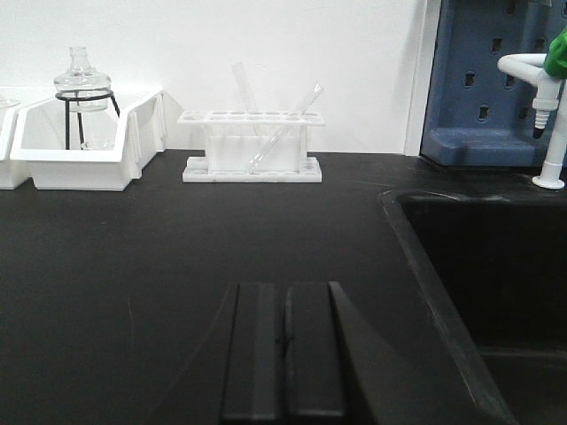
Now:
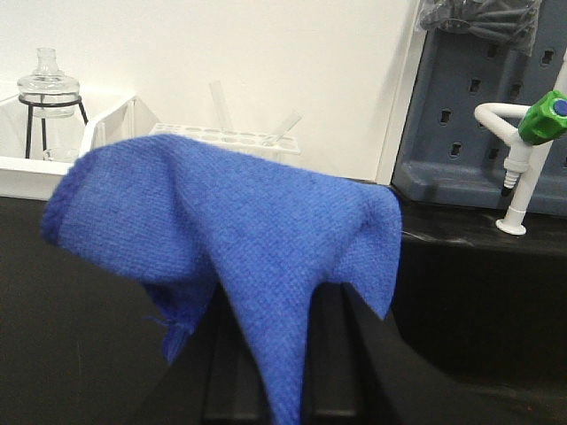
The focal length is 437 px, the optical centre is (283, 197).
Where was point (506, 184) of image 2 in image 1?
[537, 125]
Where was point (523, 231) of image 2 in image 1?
[561, 185]
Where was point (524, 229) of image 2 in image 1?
[563, 183]
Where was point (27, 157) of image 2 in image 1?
[68, 149]
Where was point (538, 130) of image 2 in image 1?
[563, 61]
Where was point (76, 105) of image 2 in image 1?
[109, 99]
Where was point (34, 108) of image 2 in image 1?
[71, 103]
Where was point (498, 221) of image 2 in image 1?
[534, 178]
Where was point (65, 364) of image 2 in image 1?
[119, 318]
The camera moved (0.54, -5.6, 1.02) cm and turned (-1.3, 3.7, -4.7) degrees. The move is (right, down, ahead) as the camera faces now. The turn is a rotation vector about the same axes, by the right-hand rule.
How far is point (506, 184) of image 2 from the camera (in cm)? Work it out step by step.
In image 1: (537, 125)
Lens distortion: small
Without the rotation = (537, 125) rotated by (1.3, -3.7, 4.7) degrees = (507, 137)
Disparity in y = 137 - 184 = -47 px
Pixels from centre = 137 - 197 = -60 px
Depth = (focal length × move down - pixels from centre × move ahead) / disparity = (437 × (-5.6) - (-60) × 1.02) / (-47) = (-2447.2 - (-61.2)) / (-47) = -2386 / (-47) = 50.8 cm
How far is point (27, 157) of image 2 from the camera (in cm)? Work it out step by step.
In image 1: (68, 149)
Lens distortion: small
Without the rotation = (68, 149) rotated by (1.3, -3.7, 4.7) degrees = (36, 118)
Disparity in y = 118 - 157 = -39 px
Pixels from centre = 118 - 197 = -79 px
Depth = (focal length × move down - pixels from centre × move ahead) / disparity = (437 × (-5.6) - (-79) × 1.02) / (-39) = (-2447.2 - (-80.58)) / (-39) = -2366.62 / (-39) = 60.7 cm
